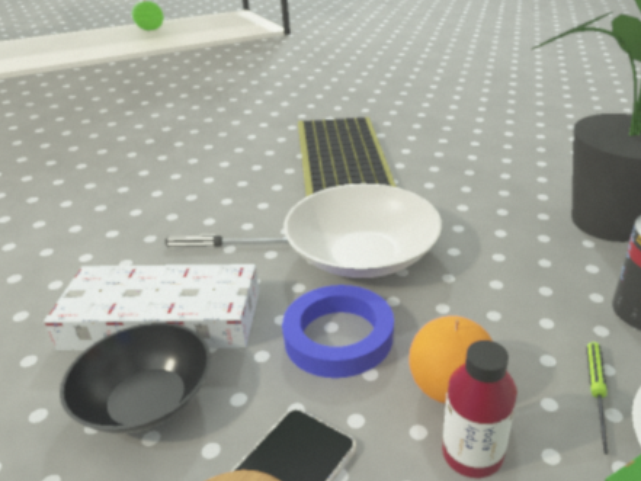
In this picture, how far from the camera is the bottle at (478, 411)?
approximately 15.5 in
Of the two, the screwdriver at (210, 241) and the spot at pixel (151, 314), which is closest to the camera?
the spot at pixel (151, 314)
distance camera the spot at pixel (474, 455)
approximately 16.5 in
Guess how far the spot at pixel (320, 265) is from the lens.
approximately 24.4 in
What is the distance between the camera and the spot at pixel (631, 326)?
approximately 21.8 in
